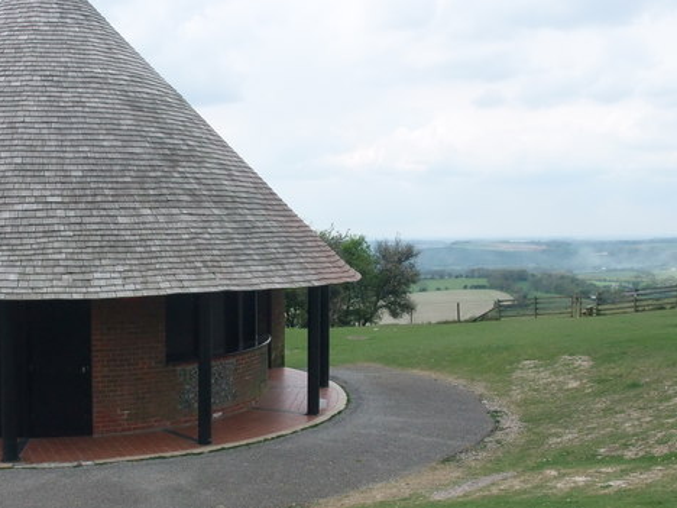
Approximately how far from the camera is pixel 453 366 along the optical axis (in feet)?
72.2

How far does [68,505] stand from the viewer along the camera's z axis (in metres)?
10.4

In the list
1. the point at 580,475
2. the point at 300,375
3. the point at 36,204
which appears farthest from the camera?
the point at 300,375

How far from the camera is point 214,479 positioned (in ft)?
38.3

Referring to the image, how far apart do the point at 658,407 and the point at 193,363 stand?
320 inches

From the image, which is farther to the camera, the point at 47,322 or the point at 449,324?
the point at 449,324

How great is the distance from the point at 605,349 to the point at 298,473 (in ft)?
34.9

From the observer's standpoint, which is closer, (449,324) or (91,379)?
(91,379)

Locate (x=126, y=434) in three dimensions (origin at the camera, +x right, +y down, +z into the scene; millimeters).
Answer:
(-3719, 3176, 13979)

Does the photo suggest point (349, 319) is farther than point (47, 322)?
Yes

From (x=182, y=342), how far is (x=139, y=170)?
3232 millimetres

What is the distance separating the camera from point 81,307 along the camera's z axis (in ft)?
45.1

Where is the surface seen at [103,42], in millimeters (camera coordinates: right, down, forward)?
(-4928, -4417, 17146)

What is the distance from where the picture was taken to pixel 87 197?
13.6m

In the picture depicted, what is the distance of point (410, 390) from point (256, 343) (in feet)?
13.4

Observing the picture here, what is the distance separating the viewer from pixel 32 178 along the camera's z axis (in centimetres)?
1356

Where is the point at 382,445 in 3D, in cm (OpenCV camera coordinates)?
(75, 326, 1397)

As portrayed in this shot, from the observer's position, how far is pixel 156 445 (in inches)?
528

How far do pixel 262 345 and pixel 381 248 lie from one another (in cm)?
4351

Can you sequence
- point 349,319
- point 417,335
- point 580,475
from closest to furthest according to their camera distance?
point 580,475 → point 417,335 → point 349,319

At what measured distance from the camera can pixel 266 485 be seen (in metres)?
11.5

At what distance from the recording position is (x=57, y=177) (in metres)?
13.7

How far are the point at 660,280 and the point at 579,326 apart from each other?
200 ft
